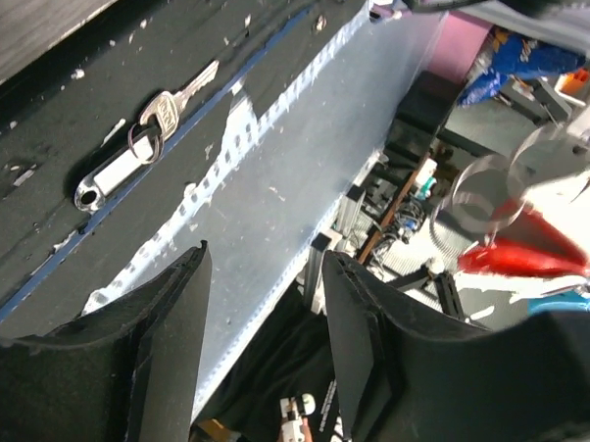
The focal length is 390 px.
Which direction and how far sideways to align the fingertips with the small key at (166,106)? 1.8 in left or so.
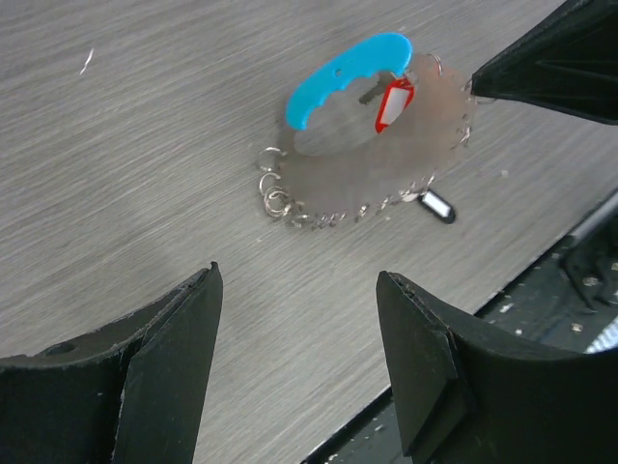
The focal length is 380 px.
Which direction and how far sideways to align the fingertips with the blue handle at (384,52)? 2.3 in right or so.
